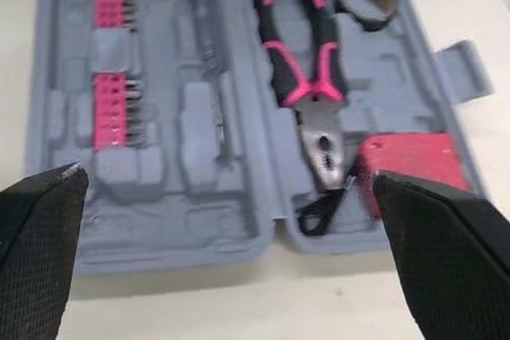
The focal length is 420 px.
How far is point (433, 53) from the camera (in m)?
0.27
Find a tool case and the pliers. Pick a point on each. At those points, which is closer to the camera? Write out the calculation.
Tool case: at (170, 205), depth ≈ 22.0 cm
Pliers: at (318, 98), depth ≈ 24.7 cm
Comparison: 22.0 < 24.7
Closer to the camera: tool case
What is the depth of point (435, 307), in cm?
7.6
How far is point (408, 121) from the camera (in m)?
0.24
